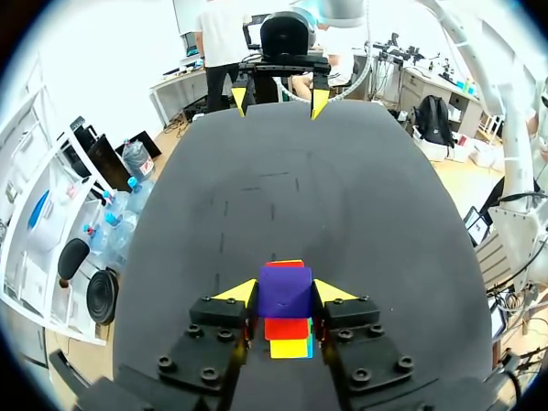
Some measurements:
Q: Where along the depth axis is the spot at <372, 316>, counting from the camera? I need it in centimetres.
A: 6.5 centimetres
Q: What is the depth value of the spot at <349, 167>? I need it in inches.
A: 14.6 inches
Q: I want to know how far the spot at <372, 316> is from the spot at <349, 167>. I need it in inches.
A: 13.7 inches
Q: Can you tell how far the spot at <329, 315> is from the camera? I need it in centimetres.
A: 7.0 centimetres
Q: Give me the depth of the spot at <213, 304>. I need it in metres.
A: 0.078 metres
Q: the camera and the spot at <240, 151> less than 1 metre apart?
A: yes
